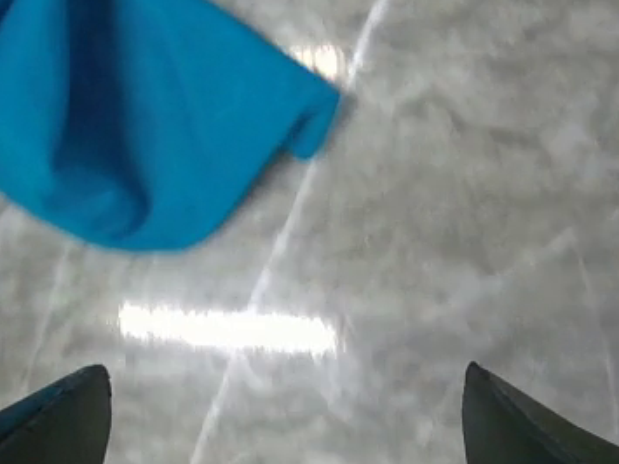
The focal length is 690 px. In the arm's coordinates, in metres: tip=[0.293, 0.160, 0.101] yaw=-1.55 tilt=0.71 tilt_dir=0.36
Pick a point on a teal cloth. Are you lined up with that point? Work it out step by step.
Teal cloth: pixel (96, 89)
Where the gripper would land if lowered vertically: (365, 300)
Error right in the picture ≈ -0.092 m
Error up in the picture ≈ 0.071 m
Picture right, in the arm's axes = (cos(yaw), sin(yaw)) = (cos(-1.55), sin(-1.55)) = (0.021, -1.000)
Picture up, in the arm's axes = (-sin(yaw), cos(yaw)) = (1.000, 0.021)
Move = error right * picture right + error up * picture up = -0.092 * (0.021, -1.000) + 0.071 * (1.000, 0.021) = (0.069, 0.093) m
Target = tip + move = (0.293, 0.160) + (0.069, 0.093) = (0.362, 0.253) m
Length of the move = sqrt(0.069^2 + 0.093^2) = 0.116 m
Lined up (within 0.02 m)? 0.116 >= 0.02, so no
